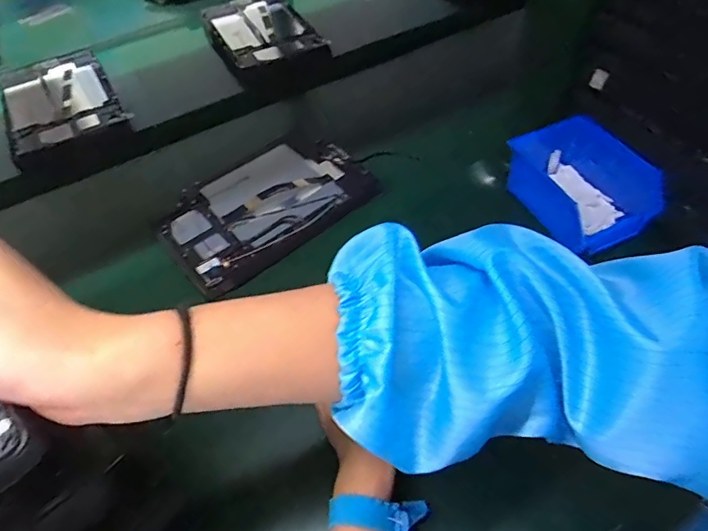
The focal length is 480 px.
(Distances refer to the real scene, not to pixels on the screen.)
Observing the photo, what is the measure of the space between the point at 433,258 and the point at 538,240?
57 millimetres

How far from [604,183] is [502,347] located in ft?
1.386

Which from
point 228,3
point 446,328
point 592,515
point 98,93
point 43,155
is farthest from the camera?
point 228,3

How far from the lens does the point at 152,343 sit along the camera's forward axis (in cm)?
19.2

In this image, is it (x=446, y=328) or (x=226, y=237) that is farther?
(x=226, y=237)

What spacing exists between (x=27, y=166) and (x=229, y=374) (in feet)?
2.118

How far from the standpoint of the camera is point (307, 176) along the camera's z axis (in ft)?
1.992

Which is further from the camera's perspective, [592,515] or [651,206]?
[651,206]

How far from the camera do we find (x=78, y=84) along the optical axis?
2.542 feet

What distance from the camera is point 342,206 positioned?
563 mm

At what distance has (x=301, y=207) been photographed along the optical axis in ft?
1.882

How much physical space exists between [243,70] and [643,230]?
25.51 inches

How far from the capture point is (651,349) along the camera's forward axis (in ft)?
0.666

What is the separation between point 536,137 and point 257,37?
0.534 m

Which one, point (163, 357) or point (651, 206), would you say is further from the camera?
point (651, 206)

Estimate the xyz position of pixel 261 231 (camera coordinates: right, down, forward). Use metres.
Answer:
(-0.106, -0.039, 0.557)

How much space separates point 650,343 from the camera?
204 mm

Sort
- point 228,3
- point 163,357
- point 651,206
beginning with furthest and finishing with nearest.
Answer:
1. point 228,3
2. point 651,206
3. point 163,357

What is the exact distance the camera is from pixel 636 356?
0.206m

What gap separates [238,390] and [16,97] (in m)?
0.793

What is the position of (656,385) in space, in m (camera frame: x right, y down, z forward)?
(0.127, 0.051, 0.204)

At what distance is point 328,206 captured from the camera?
1.853 feet

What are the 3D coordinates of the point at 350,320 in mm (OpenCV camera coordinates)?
(-2, 25, 221)
